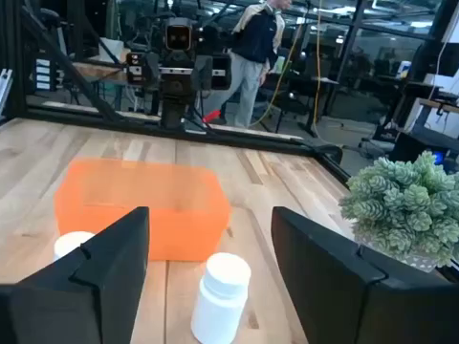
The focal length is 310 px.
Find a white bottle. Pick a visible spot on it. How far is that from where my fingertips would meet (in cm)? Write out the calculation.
Where the fingertips would meet: at (218, 224), depth ≈ 10.9 cm
White bottle: at (225, 281), depth ≈ 23.0 cm
Ahead = object depth − fingertip depth = 23.0 − 10.9 = 12.1 cm
Right of the fingertips ≈ 1.7 cm
Down from the fingertips ≈ 6.3 cm
Total distance = √(ahead² + right² + down²) = √(12.1² + 1.7² + 6.3²) = 13.7 cm
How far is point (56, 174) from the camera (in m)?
0.493
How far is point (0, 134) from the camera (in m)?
0.608
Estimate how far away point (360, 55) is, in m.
3.787
